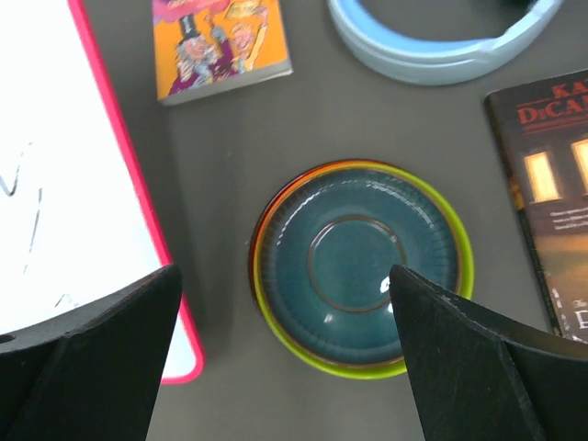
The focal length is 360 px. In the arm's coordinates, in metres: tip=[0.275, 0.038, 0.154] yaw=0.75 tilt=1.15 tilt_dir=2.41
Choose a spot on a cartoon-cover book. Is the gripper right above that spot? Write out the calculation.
Cartoon-cover book: pixel (217, 46)
Going straight down, the gripper lands at: (320, 293)
Offset right in the image ≈ -0.092 m
Offset up in the image ≈ 0.227 m
Image right, in the arm's axes = (cos(yaw), sin(yaw)) = (cos(0.75), sin(0.75)) = (0.732, 0.682)
Image up, in the arm's axes = (-sin(yaw), cos(yaw)) = (-0.682, 0.732)
Move = offset right * image right + offset up * image up = -0.092 * (0.732, 0.682) + 0.227 * (-0.682, 0.732) = (-0.222, 0.103) m
Goal = tip + move = (0.275, 0.038) + (-0.222, 0.103) = (0.053, 0.141) m
Distance to move = sqrt((-0.222)^2 + 0.103^2) = 0.245 m
Lined up (within 0.02 m)? 0.245 >= 0.02, so no
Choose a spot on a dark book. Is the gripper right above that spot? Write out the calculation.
Dark book: pixel (539, 117)
Going straight down, the gripper lands at: (320, 293)
Offset right in the image ≈ 0.167 m
Offset up in the image ≈ 0.128 m
Image right, in the arm's axes = (cos(yaw), sin(yaw)) = (cos(0.75), sin(0.75)) = (0.732, 0.682)
Image up, in the arm's axes = (-sin(yaw), cos(yaw)) = (-0.682, 0.732)
Move = offset right * image right + offset up * image up = 0.167 * (0.732, 0.682) + 0.128 * (-0.682, 0.732) = (0.035, 0.208) m
Goal = tip + move = (0.275, 0.038) + (0.035, 0.208) = (0.310, 0.246) m
Distance to move = sqrt(0.035^2 + 0.208^2) = 0.211 m
Lined up (within 0.02 m)? 0.211 >= 0.02, so no
